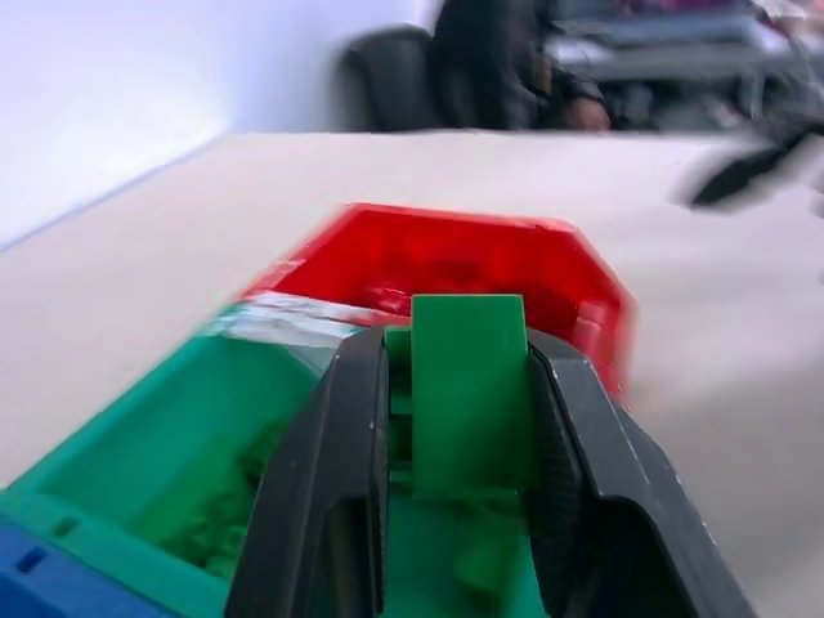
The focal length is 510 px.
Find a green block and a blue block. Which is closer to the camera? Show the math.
Green block: pixel (473, 451), depth ≈ 7.7 cm
Blue block: pixel (44, 585), depth ≈ 14.6 cm
Compare the depths: 7.7 < 14.6
Answer: green block
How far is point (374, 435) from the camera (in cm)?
6.3
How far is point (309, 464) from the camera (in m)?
0.06
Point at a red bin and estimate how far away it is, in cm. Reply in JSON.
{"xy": [384, 254], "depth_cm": 32.9}
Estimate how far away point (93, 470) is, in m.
0.19
